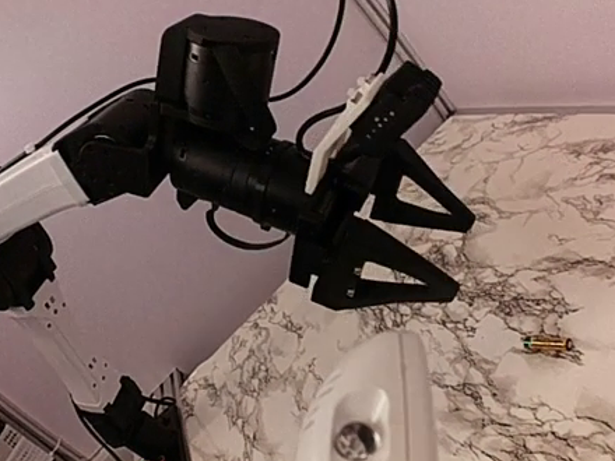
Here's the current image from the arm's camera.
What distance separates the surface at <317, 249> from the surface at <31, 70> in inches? 26.9 inches
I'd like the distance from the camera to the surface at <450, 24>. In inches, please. 28.6 inches
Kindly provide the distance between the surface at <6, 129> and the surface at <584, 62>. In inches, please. 35.1 inches
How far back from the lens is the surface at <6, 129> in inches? 27.5 inches
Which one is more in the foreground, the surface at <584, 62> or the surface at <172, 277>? The surface at <584, 62>
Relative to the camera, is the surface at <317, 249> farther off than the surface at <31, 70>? No
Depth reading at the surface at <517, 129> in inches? 25.9 inches
